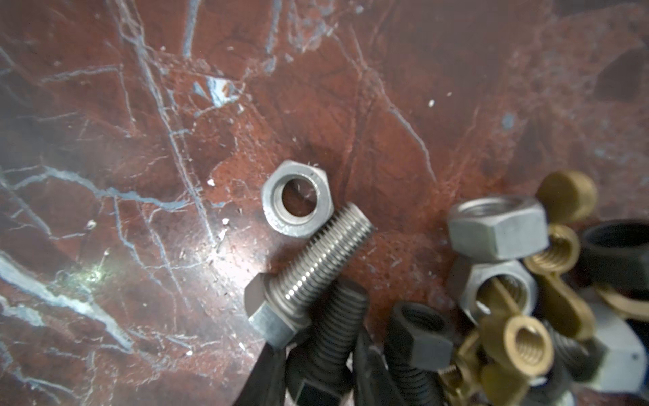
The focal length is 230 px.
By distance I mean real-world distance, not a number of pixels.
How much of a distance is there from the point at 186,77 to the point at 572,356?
0.159m

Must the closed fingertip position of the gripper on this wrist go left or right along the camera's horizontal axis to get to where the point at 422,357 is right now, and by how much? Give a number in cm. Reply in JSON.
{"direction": "right", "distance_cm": 3.3}

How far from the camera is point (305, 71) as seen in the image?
0.272 ft

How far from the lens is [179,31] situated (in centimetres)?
8.4

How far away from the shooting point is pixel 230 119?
3.44 inches

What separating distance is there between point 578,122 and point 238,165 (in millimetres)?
122

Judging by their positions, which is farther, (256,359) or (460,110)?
(256,359)

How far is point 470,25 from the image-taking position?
0.077 meters

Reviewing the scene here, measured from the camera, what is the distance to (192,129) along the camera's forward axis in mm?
89

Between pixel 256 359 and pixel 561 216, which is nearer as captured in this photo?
pixel 561 216

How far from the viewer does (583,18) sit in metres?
0.074

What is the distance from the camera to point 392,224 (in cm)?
8.8

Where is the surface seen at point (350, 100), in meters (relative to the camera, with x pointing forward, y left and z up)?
(0.083, -0.012, 0.035)

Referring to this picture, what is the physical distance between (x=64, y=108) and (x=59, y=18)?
0.101 feet

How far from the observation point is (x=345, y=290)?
0.268ft

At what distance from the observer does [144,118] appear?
0.090 m

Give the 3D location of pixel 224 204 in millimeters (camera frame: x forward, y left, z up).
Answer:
(93, 38, 0)

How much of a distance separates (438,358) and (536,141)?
7.7 centimetres

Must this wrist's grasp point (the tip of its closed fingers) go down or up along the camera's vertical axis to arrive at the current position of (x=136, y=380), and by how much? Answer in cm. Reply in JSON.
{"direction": "down", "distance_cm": 2.8}

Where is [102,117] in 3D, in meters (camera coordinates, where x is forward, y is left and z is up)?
(0.091, 0.086, 0.032)

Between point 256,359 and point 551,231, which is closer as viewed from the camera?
point 551,231

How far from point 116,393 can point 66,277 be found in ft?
0.189

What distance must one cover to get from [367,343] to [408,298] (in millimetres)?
25

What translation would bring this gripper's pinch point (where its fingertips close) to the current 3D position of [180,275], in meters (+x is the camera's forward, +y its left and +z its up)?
(0.004, 0.060, 0.022)

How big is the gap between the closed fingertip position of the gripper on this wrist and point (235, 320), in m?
0.038
